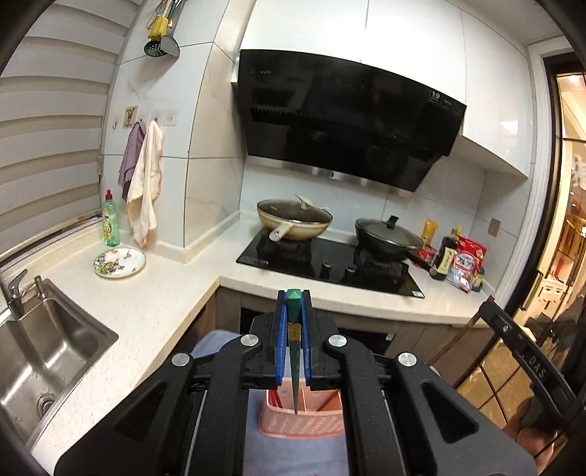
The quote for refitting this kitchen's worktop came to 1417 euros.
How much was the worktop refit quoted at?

1417 euros

Compare the depth of the pink utensil basket located at 302,421 and pixel 268,196; which is closer to the camera?

The pink utensil basket located at 302,421

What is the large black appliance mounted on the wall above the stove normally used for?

extracting cooking smoke and fumes

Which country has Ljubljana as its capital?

Ljubljana is the capital of Slovenia.

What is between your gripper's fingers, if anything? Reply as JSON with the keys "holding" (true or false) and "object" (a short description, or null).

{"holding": true, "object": "slim teal and tan stick-like object"}

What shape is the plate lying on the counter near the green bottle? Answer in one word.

round

